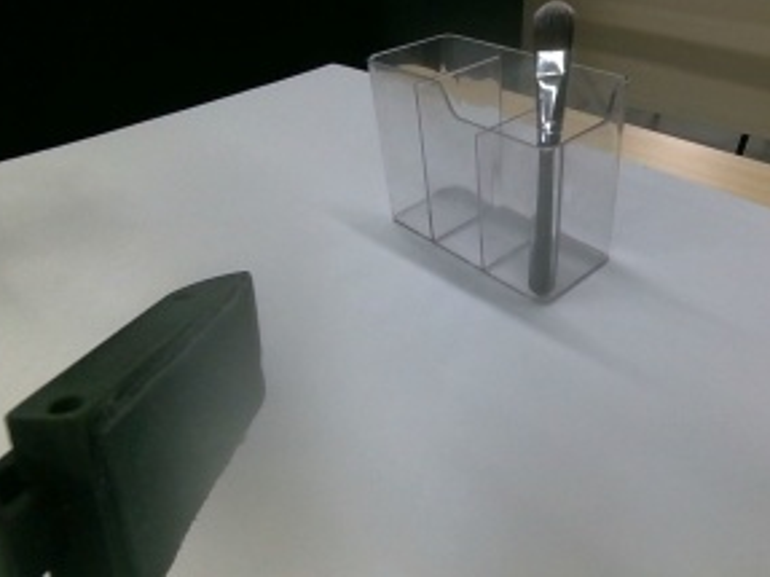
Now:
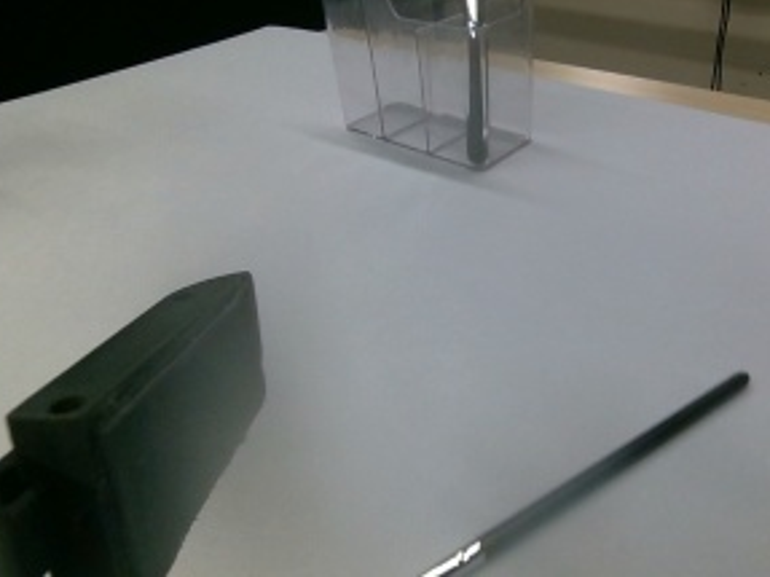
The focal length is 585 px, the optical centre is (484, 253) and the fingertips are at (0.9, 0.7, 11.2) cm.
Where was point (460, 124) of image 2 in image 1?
[522, 231]
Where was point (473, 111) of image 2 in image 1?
[540, 236]
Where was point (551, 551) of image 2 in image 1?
out of view
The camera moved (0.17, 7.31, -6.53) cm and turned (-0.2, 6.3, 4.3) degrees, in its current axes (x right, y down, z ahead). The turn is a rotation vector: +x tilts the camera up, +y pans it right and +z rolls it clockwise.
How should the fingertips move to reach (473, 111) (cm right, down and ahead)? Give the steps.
In image 1: (540, 236)
Lens distortion: small
Corrected for the turn = (540, 236) rotated by (0.2, -6.3, -4.3) degrees = (474, 232)
Parallax in y = 232 - 111 = 121 px
Pixels from centre = 232 - 253 = -21 px
Depth = (focal length * move down - pixels from centre * move ahead) / parallax = (585 * 7.31 - (-21) * (-6.53)) / 121 = (4276.35 - 137.13) / 121 = 4139.22 / 121 = 34.2 cm
Right of the camera = (x - centre x) * depth / focal length = (473 - 484) * 34.2 / 585 = -0.6 cm
Down from the camera = (y - centre y) * depth / focal length = (111 - 253) * 34.2 / 585 = -8.3 cm
Offset = (right, down, depth) - fingertips = (-0.6, -8.3, 34.2) - (0.9, 0.7, 11.2) = (-1.5, -9.0, 23.0) cm
Would closing now pinch that exact spot? no
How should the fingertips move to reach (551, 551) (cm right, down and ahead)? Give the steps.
In image 1: out of view, so can't triangulate
Estimated depth: about 16.5 cm
Right of the camera = (x - centre x) * depth / focal length = (551 - 484) * 16.5 / 585 = 1.9 cm
Down from the camera = (y - centre y) * depth / focal length = (551 - 253) * 16.5 / 585 = 8.4 cm
Offset = (right, down, depth) - fingertips = (1.9, 8.4, 16.5) - (0.9, 0.7, 11.2) = (1.0, 7.7, 5.3) cm
Would closing now pinch that exact spot? no
